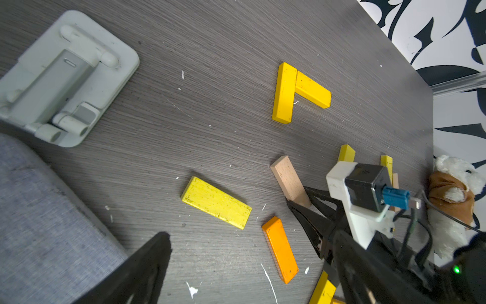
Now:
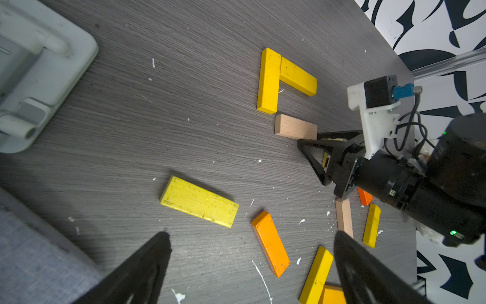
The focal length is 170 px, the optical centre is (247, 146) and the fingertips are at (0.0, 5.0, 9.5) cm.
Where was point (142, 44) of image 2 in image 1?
[175, 58]
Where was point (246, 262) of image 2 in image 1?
[255, 265]
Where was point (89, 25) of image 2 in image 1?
[134, 42]
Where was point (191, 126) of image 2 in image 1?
[212, 132]
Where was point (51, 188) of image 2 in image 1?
[93, 179]
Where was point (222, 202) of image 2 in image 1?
[237, 204]
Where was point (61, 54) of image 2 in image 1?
[111, 67]
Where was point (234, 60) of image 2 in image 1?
[253, 73]
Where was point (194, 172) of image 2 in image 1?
[212, 174]
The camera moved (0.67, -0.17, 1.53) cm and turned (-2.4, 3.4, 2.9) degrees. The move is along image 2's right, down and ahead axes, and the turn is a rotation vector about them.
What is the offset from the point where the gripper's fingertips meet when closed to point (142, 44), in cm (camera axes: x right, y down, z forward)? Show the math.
Same point in image 1: (175, 58)
Lens distortion: small
Without the rotation = (175, 58) rotated by (2.4, -3.4, -2.9) degrees = (156, 50)
Disparity in x = 156 - 142 = 14 px
Pixels from centre = 156 - 247 = -91 px
Depth = (focal length * move right - pixels from centre * move ahead) / disparity = (170 * 0.67 - (-91) * 1.53) / 14 = (113.9 - (-139.23)) / 14 = 253.13 / 14 = 18.1 cm
Right of the camera: about -11.2 cm
Down from the camera: about -10.2 cm
From the fingertips = (right, down, depth) - fingertips = (-11.2, -10.2, 18.1) - (0.0, 5.0, 9.5) = (-11.2, -15.2, 8.6) cm
Between the fingers? no
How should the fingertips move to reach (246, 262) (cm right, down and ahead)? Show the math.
Same point in image 1: (255, 265)
Lens distortion: small
Without the rotation = (255, 265) rotated by (2.4, -3.4, -2.9) degrees = (250, 254)
Disparity in y = 254 - 262 = -8 px, too small to triangulate
Depth by eye: about 23.2 cm
Right of the camera: about -0.1 cm
Down from the camera: about 14.9 cm
From the fingertips = (right, down, depth) - fingertips = (-0.1, 14.9, 23.2) - (0.0, 5.0, 9.5) = (-0.1, 9.9, 13.7) cm
Between the fingers? no
